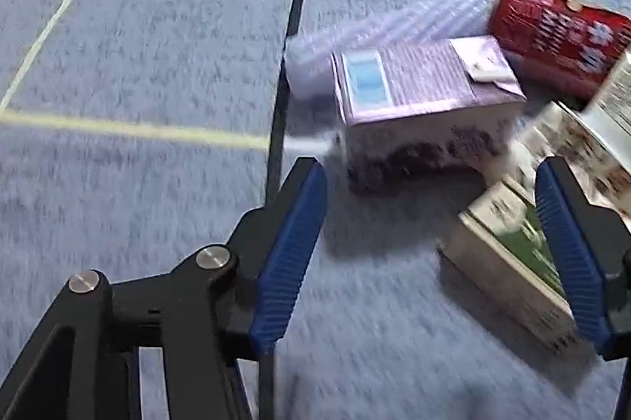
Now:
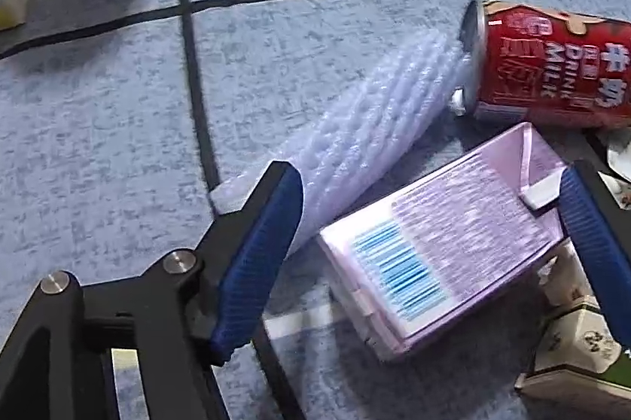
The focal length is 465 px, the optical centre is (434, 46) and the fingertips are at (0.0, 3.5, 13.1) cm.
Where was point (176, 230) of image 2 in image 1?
[251, 75]
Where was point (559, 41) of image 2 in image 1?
[556, 11]
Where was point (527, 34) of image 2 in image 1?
[531, 0]
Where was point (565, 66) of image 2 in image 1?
[555, 29]
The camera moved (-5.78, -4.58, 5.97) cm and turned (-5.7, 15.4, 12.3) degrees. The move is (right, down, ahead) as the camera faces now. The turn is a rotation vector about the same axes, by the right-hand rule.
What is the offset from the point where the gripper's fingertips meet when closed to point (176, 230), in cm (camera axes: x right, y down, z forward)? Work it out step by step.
Match in image 1: (251, 75)
Lens distortion: too large to triangulate
Depth by eye: about 13.6 cm
Right of the camera: about -9.1 cm
Down from the camera: about 6.5 cm
Offset = (right, down, depth) - fingertips = (-9.1, 6.5, 13.6) - (0.0, 3.5, 13.1) = (-9.1, 3.0, 0.5) cm
Between the fingers? no
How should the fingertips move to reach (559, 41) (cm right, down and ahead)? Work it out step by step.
Match in image 1: (556, 11)
Lens distortion: small
Without the rotation = (556, 11) rotated by (5.7, -15.4, -12.3) degrees = (415, -46)
Shift in x = 415 - 559 = -144 px
Pixels from centre = 415 - 434 = -19 px
Depth = (focal length * move right - pixels from centre * move ahead) / shift = (465 * (-5.78) - (-19) * 5.97) / (-144) = (-2687.7 - (-113.43)) / (-144) = -2574.27 / (-144) = 17.9 cm
Right of the camera = (x - centre x) * depth / focal length = (559 - 434) * 17.9 / 465 = 4.8 cm
Down from the camera = (y - centre y) * depth / focal length = (41 - 46) * 17.9 / 465 = -0.2 cm
Offset = (right, down, depth) - fingertips = (4.8, -0.2, 17.9) - (0.0, 3.5, 13.1) = (4.8, -3.7, 4.8) cm
Between the fingers? no
